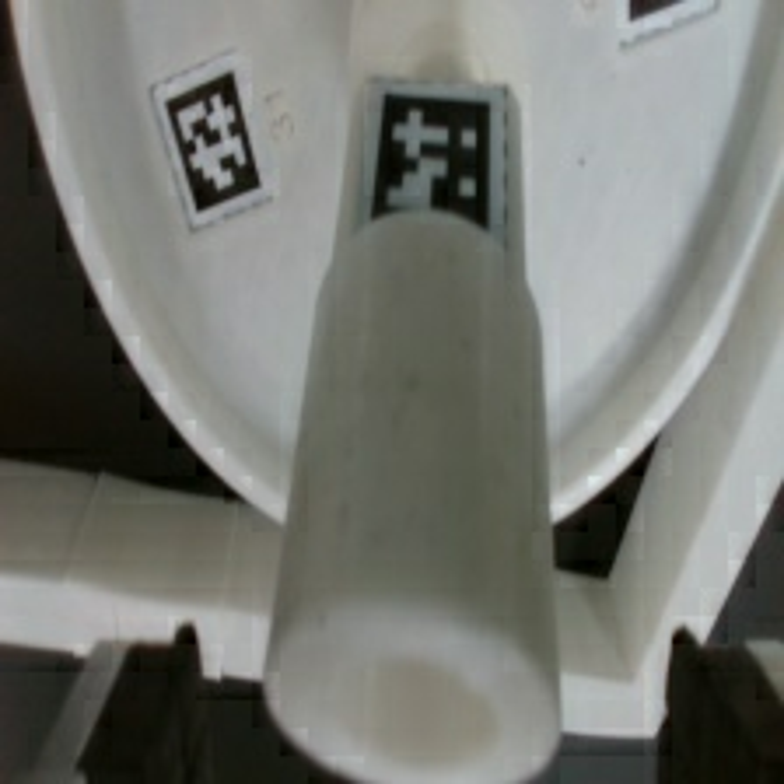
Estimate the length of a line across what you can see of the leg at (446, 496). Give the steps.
Real size ~ 3.6 cm
Edges: (292, 496), (547, 496)
Size in pixels = 547 - 292 = 255 px
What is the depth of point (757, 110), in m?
0.150
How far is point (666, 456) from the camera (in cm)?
19.3
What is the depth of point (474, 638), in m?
0.066
